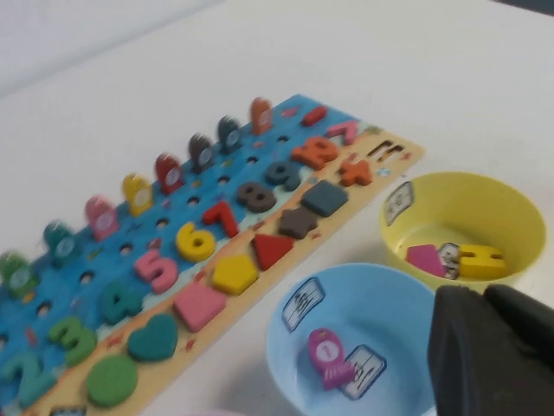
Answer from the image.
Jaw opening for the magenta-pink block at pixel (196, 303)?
3.4 centimetres.
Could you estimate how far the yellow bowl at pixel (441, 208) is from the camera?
45.6 centimetres.
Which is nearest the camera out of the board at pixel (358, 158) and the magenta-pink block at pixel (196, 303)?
The magenta-pink block.
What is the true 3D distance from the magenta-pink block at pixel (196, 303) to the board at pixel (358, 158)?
23.5 centimetres.
